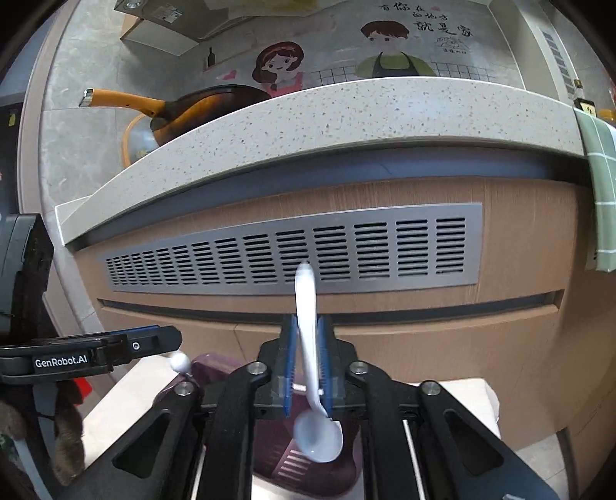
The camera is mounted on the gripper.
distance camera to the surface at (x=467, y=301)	20.0 centimetres.
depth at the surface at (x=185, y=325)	32.6 centimetres.
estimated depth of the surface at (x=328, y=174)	19.7 centimetres.
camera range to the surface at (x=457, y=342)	21.8 centimetres.
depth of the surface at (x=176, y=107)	34.3 centimetres.
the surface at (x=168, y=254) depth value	27.7 centimetres.
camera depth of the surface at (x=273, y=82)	64.7 centimetres.
